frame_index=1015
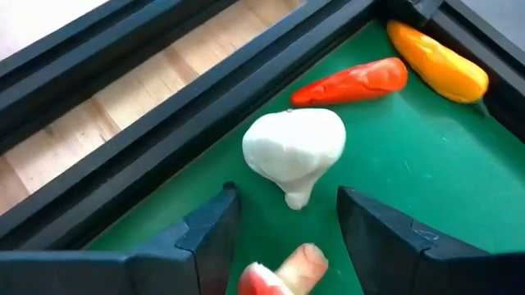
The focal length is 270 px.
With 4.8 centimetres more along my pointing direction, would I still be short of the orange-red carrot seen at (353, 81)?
Nope.
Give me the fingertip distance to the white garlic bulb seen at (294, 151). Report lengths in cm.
The white garlic bulb seen at (294, 151) is 2.5 centimetres away.
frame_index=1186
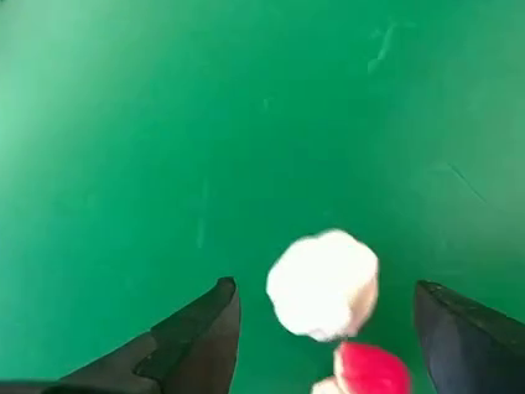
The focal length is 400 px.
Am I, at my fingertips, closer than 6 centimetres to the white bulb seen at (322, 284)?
Yep.
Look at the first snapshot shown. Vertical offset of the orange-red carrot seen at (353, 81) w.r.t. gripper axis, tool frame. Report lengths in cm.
Offset is 4.4 centimetres up.
